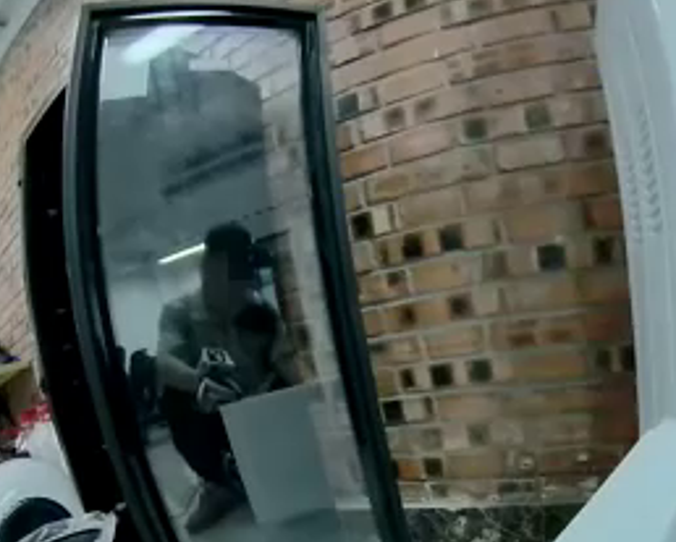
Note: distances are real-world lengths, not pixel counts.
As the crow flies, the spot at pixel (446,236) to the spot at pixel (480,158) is 0.15 metres.
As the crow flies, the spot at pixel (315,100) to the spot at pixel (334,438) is 0.52 metres.
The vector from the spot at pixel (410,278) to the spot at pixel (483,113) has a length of 0.32 metres.
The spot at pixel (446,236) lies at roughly 0.70 metres from the camera.
